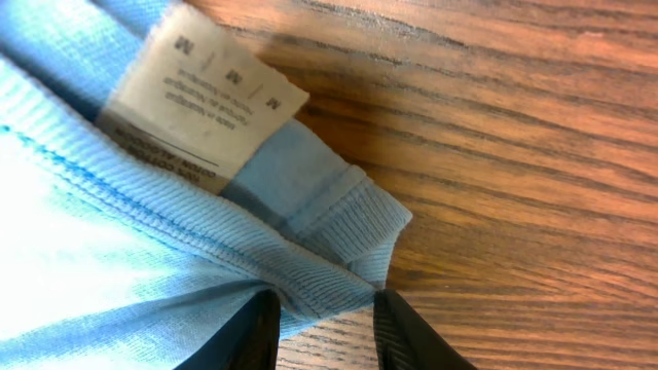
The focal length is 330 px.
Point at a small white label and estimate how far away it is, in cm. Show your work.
Location: (202, 102)
Endpoints: (137, 60), (254, 150)
Apparent span = √((254 - 137)² + (150 - 60)²) = 148 px
True span ≈ 3.5 cm
Depth = focal length · true span / apparent span = 330 · 3.5 / 148 = 7.8 cm
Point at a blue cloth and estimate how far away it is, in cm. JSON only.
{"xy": [138, 255], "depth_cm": 9.5}
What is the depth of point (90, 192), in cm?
8.4
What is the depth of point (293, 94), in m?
0.088
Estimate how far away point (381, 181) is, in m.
0.096
